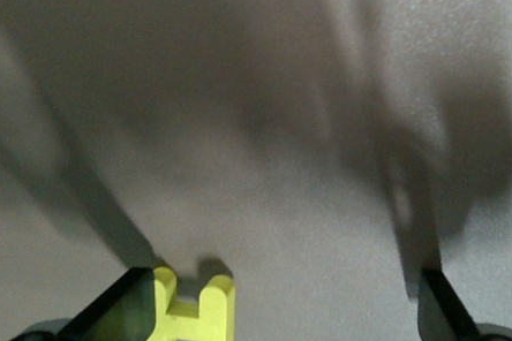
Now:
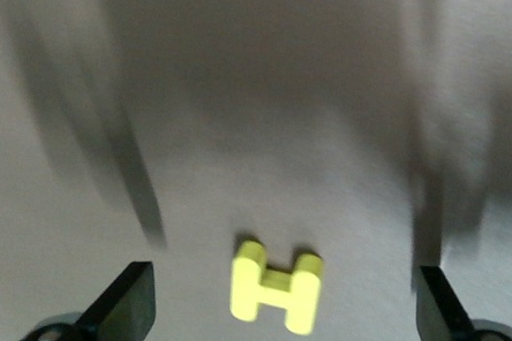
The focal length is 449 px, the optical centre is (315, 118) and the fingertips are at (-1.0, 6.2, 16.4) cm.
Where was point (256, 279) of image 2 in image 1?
[164, 308]
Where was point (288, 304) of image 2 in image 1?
[198, 334]
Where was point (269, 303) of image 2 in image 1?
[178, 338]
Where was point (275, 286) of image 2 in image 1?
[182, 313]
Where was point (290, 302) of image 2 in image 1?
[199, 331]
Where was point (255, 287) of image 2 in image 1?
[163, 319]
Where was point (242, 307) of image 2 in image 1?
out of view
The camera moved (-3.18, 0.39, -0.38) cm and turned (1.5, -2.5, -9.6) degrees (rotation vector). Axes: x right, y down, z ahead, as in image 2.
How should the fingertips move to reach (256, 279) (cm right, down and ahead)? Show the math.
Match in image 1: (164, 308)
Lens distortion: small
With the camera's turn undone = (164, 308) rotated by (-1.5, 2.5, 9.6) degrees = (154, 293)
Shift in x = 154 - 256 = -102 px
Pixels from centre = 154 - 315 = -161 px
Depth = (focal length * move right - pixels from centre * move ahead) / shift = (449 * (-3.18) - (-161) * (-0.38)) / (-102) = (-1427.82 - 61.18) / (-102) = -1489 / (-102) = 14.6 cm
Right of the camera = (x - centre x) * depth / focal length = (256 - 315) * 14.6 / 449 = -1.9 cm
Down from the camera = (y - centre y) * depth / focal length = (279 - 118) * 14.6 / 449 = 5.2 cm
Offset = (right, down, depth) - fingertips = (-1.9, 5.2, 14.6) - (-1.0, 6.2, 16.4) = (-0.9, -1.0, -1.8) cm
Between the fingers? maybe
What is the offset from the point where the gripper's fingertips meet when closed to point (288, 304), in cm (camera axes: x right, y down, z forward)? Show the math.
Match in image 1: (198, 334)
Lens distortion: small
With the camera's turn undone = (198, 334) rotated by (-1.5, 2.5, 9.6) degrees = (182, 325)
Shift in x = 182 - 288 = -106 px
Pixels from centre = 182 - 315 = -133 px
Depth = (focal length * move right - pixels from centre * move ahead) / shift = (449 * (-3.18) - (-133) * (-0.38)) / (-106) = (-1427.82 - 50.54) / (-106) = -1478.36 / (-106) = 13.9 cm
Right of the camera = (x - centre x) * depth / focal length = (288 - 315) * 13.9 / 449 = -0.8 cm
Down from the camera = (y - centre y) * depth / focal length = (304 - 118) * 13.9 / 449 = 5.8 cm
Offset = (right, down, depth) - fingertips = (-0.8, 5.8, 13.9) - (-1.0, 6.2, 16.4) = (0.2, -0.4, -2.5) cm
Between the fingers? yes
